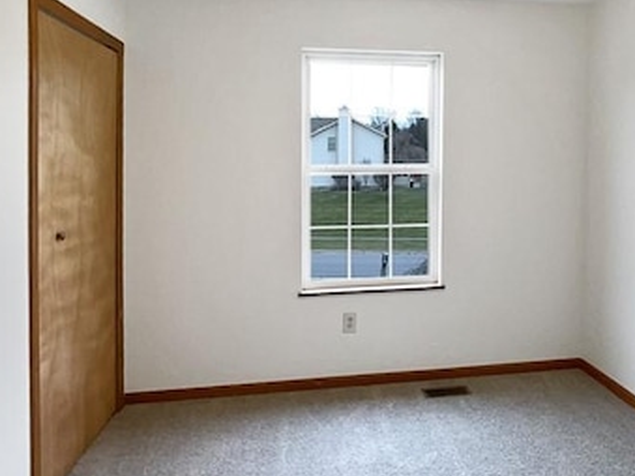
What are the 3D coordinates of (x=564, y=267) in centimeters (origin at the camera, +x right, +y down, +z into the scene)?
(163, 19, 397)

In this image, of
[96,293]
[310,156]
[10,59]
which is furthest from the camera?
[310,156]

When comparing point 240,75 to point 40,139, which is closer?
point 40,139

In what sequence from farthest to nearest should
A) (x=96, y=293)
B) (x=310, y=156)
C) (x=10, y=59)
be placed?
(x=310, y=156) > (x=96, y=293) > (x=10, y=59)

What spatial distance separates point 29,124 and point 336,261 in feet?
6.55

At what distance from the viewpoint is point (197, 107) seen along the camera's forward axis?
3.67m

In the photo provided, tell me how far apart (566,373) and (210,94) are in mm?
2803

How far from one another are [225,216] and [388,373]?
1388 mm

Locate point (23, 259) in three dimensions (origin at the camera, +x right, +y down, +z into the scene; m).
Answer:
(-1.04, 0.08, 2.41)

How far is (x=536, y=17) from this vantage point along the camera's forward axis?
151 inches

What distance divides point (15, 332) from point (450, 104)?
2649mm

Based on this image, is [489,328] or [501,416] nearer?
[501,416]

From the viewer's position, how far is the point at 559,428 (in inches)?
124

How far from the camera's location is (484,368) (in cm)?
398

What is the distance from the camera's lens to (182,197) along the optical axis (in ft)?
12.1

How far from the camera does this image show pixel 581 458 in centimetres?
282

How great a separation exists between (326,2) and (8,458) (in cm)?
276

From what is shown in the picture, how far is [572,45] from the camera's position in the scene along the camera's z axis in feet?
12.7

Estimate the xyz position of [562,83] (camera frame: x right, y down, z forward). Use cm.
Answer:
(158, -99, 388)

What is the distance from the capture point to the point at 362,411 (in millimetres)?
3507

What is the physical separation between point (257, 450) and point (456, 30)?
2.65 meters

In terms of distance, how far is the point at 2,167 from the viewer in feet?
7.34

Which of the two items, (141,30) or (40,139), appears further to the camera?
(141,30)
